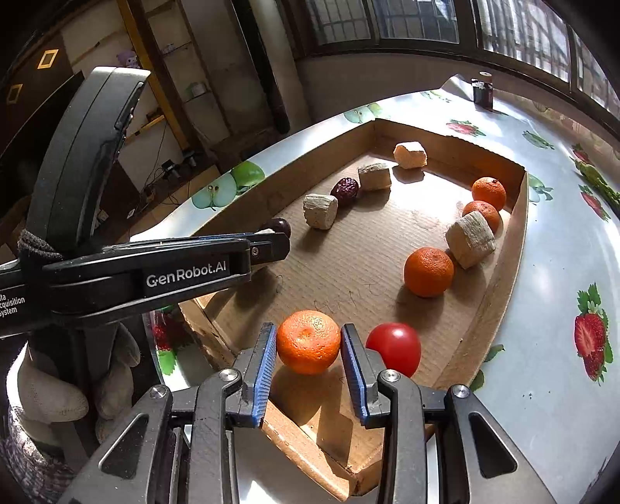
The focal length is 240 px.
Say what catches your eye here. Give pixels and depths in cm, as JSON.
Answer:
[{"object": "mandarin", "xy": [308, 342], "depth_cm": 10.4}, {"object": "red tomato", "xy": [395, 348], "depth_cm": 10.3}]

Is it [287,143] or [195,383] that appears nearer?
[195,383]

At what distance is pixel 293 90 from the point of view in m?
1.463

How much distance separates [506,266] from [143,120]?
2.077 metres

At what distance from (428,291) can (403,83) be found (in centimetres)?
148.8

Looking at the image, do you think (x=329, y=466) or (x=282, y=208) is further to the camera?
(x=282, y=208)

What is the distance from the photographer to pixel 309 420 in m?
0.113

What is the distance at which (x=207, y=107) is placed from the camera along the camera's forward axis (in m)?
1.392

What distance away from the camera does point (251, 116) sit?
5.139 feet

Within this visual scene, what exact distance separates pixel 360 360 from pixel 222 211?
0.537 ft

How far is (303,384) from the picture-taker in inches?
4.99

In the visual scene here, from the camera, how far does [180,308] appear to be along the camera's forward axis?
12.9 centimetres

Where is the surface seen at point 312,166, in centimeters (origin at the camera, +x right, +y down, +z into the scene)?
(0.6, -10.6, 23.4)

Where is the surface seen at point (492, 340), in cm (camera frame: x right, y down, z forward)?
(8.6, 3.4, 8.2)

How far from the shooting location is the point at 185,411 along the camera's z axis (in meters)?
0.060

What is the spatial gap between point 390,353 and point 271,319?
0.084 metres

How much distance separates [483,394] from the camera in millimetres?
95
